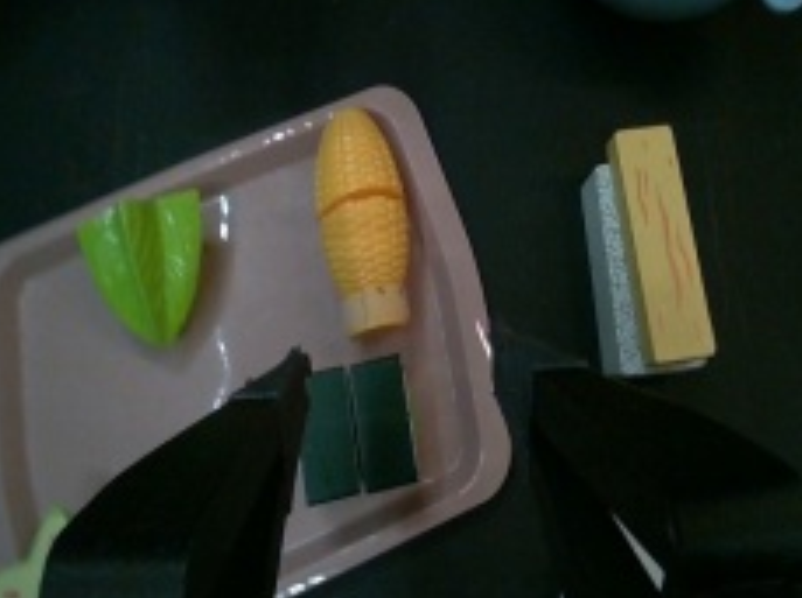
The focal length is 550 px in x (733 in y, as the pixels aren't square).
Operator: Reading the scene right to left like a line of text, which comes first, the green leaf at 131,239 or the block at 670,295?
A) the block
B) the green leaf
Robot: A) the block
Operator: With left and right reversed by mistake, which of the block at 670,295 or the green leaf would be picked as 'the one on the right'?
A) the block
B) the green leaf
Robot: B) the green leaf
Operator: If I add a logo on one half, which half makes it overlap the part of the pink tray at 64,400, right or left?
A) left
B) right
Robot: A) left
